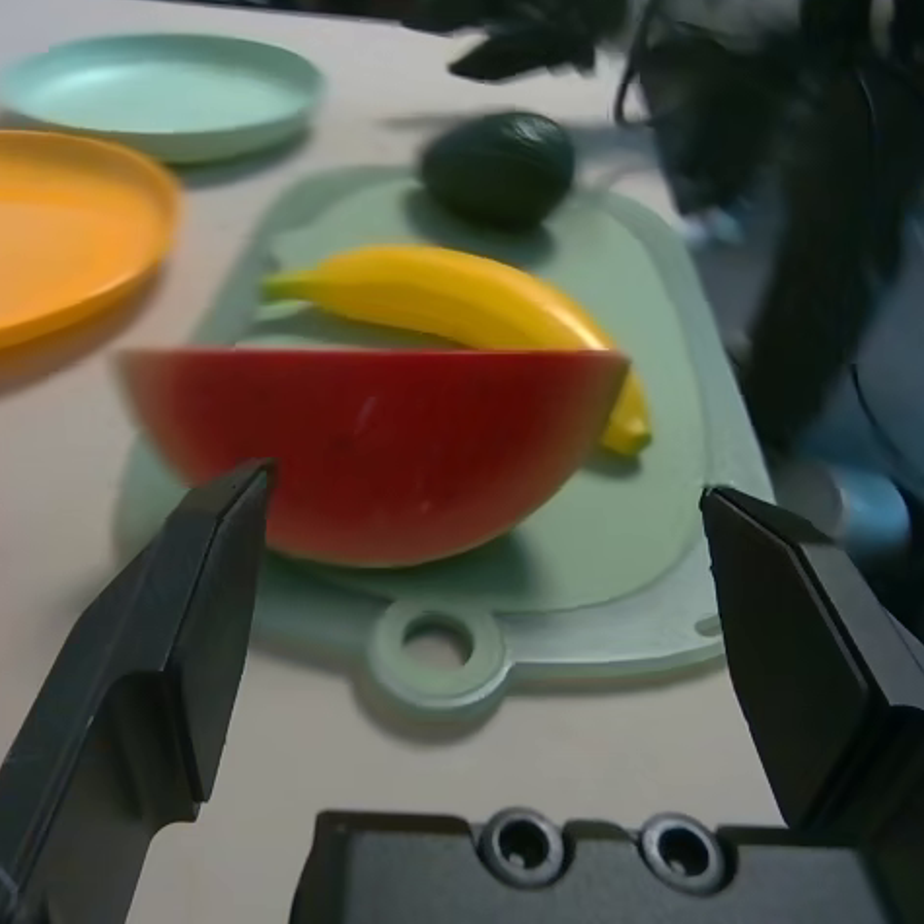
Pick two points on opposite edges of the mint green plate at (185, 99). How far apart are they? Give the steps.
True size ≈ 19.5 cm
Edge pixels: (2, 99), (318, 99)
Size in pixels = 318 - 2 = 316 px
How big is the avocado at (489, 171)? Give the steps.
True size ≈ 7.9 cm
Edge pixels: (421, 171), (574, 171)
Size in pixels = 574 - 421 = 153 px
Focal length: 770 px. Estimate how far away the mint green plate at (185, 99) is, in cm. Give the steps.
Depth = focal length * true size / size in pixels = 770 * 19.5 / 316 = 47.5 cm
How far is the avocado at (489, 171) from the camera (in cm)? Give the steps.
Depth = focal length * true size / size in pixels = 770 * 7.9 / 153 = 39.8 cm
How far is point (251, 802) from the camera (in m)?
0.181
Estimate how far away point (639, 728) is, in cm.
19.9
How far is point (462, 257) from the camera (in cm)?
31.5
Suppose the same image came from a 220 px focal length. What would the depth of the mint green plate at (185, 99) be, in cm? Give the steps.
Depth = focal length * true size / size in pixels = 220 * 19.5 / 316 = 13.6 cm
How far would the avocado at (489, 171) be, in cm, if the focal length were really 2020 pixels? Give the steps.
Depth = focal length * true size / size in pixels = 2020 * 7.9 / 153 = 104.3 cm
